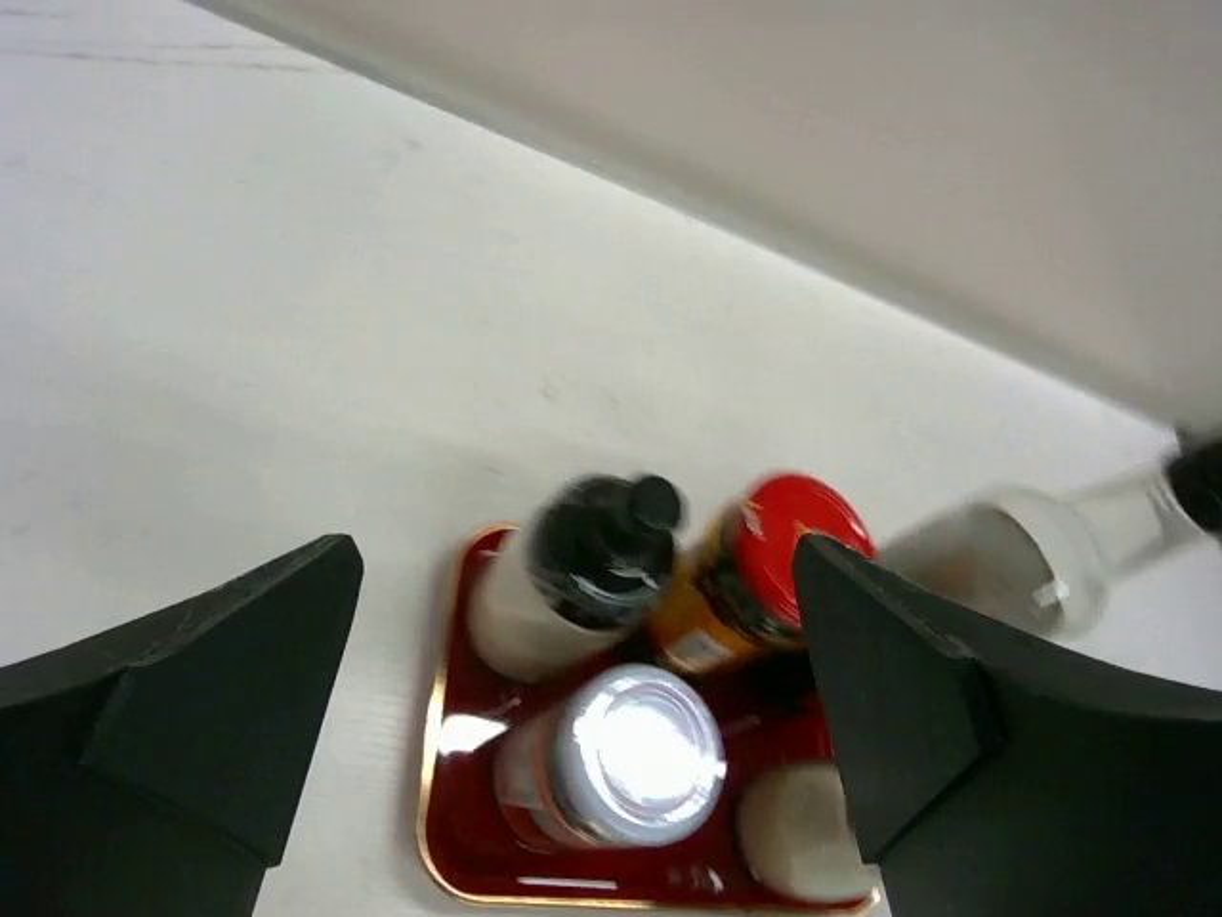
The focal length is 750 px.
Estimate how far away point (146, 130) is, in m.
0.415
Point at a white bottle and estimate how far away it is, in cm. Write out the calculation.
Location: (1033, 558)
Edge pixels: (1049, 497), (1079, 633)
Size in pixels = √((1079 - 1049)² + (633 - 497)²) = 139 px
Actual size ≈ 5.4 cm
Depth = focal length × actual size / size in pixels = 750 × 5.4 / 139 = 29.1 cm
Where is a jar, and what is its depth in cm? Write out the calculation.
Location: (621, 765)
Edge pixels: (606, 672), (612, 847)
Size in pixels = √((612 - 606)² + (847 - 672)²) = 175 px
Actual size ≈ 5.9 cm
Depth = focal length × actual size / size in pixels = 750 × 5.9 / 175 = 25.3 cm
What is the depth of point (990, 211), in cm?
59.2
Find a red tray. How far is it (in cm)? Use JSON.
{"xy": [472, 854], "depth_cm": 31.4}
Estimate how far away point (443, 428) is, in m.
0.406
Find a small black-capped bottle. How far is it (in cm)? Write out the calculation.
Location: (579, 577)
Edge pixels: (532, 521), (630, 631)
Size in pixels = √((630 - 532)² + (631 - 521)²) = 147 px
Actual size ≈ 5.7 cm
Depth = focal length × actual size / size in pixels = 750 × 5.7 / 147 = 29.1 cm
